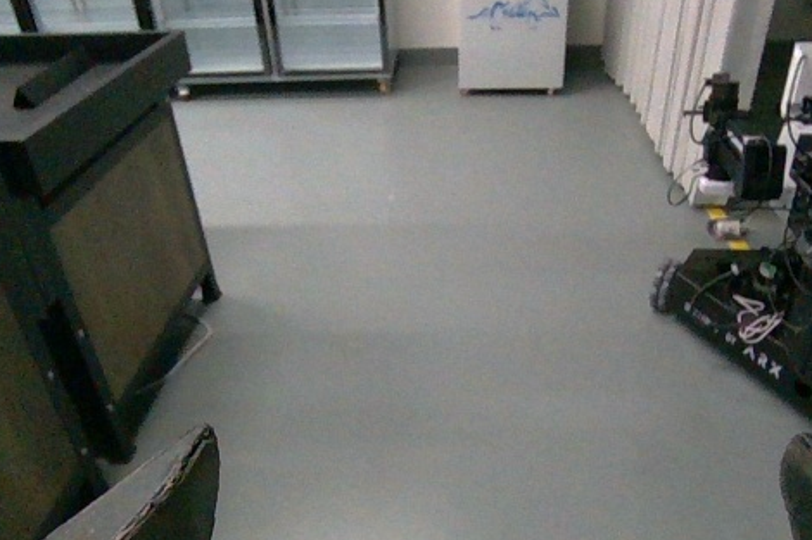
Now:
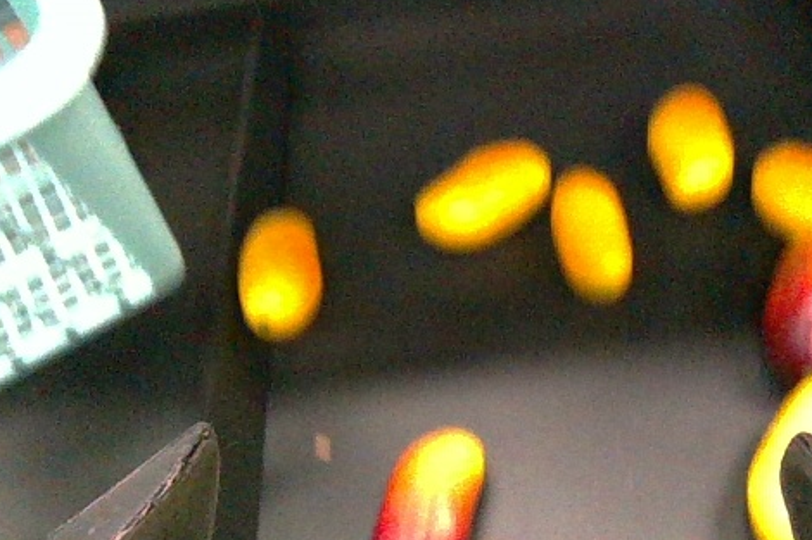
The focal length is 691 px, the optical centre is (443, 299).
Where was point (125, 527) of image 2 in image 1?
on the gripper
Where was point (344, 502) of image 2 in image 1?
out of view
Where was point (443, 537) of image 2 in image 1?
out of view
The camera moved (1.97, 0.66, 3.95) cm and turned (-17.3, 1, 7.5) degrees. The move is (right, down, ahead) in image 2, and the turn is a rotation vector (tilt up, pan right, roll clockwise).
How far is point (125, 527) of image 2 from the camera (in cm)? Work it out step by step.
Match in image 1: it moves with the camera, so can't triangulate
Depth ~ 7.5 cm
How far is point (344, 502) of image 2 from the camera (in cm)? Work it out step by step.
Match in image 1: out of view, so can't triangulate
Depth ~ 46.2 cm
